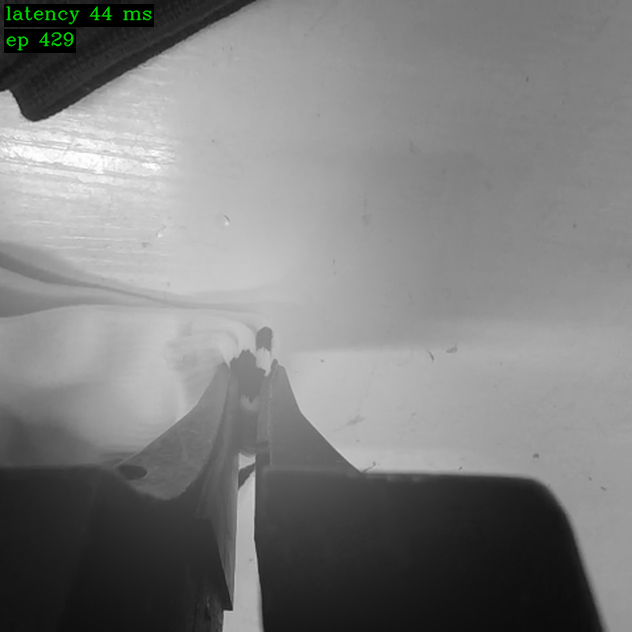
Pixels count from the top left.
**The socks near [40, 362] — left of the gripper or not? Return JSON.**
{"answer": true}

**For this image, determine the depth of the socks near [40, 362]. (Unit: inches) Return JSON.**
{"answer_in": 6.1}

